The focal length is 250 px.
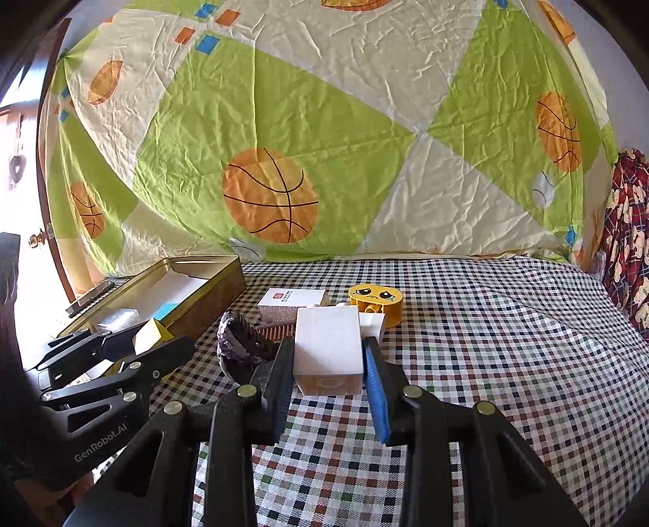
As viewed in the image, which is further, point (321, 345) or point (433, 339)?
point (433, 339)

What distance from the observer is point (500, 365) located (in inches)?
7.36

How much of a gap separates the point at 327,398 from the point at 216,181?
360 mm

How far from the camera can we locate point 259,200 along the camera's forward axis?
370mm

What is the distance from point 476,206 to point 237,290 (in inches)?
15.83

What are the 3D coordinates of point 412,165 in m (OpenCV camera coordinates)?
(0.126, -0.169, 0.329)

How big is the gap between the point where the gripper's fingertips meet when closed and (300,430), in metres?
0.088

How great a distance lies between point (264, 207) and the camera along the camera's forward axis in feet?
1.228

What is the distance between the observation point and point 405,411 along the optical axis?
71mm

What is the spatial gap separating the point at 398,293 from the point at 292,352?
0.190 meters

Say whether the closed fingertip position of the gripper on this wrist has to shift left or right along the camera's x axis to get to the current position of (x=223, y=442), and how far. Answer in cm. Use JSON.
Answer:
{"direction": "left", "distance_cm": 2.9}

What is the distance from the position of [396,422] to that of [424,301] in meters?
0.258

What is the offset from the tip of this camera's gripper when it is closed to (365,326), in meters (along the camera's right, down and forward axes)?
(0.036, 0.010, 0.110)

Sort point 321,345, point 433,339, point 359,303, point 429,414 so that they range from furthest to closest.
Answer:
point 359,303 > point 433,339 > point 321,345 > point 429,414

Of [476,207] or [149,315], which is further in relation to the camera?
[476,207]

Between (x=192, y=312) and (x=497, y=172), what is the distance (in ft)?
1.607

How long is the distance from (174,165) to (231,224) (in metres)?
0.161

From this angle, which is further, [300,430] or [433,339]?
[433,339]

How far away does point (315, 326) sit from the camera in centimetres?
12.0

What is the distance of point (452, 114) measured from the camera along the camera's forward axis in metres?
0.283

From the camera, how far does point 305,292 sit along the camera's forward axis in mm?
303

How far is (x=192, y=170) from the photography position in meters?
0.352

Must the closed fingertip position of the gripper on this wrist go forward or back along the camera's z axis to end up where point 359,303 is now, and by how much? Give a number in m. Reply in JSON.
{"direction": "forward", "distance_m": 0.140}

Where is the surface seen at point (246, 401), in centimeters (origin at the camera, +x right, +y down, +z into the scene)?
(-2.6, 4.0, 7.1)

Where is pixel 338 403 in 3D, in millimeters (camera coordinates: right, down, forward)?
(9, 101, 184)

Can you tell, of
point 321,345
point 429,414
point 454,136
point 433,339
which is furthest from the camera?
point 454,136

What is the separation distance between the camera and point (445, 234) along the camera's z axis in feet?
1.225
